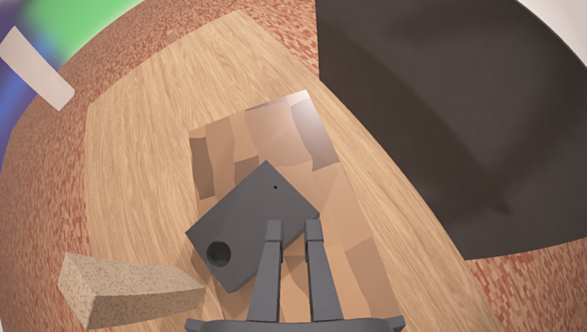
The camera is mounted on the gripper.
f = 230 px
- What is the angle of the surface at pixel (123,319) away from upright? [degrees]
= 0
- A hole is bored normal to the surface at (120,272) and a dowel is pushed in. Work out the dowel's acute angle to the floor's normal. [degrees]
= 90
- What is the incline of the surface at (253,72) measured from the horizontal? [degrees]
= 0
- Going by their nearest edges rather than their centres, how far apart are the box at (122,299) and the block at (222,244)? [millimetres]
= 36
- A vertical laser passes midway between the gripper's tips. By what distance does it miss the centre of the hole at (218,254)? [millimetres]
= 114
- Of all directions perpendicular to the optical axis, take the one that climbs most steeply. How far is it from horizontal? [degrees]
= 25
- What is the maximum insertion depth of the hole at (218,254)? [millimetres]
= 20
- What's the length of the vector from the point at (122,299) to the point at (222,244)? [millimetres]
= 167
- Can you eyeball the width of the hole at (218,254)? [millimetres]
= 36
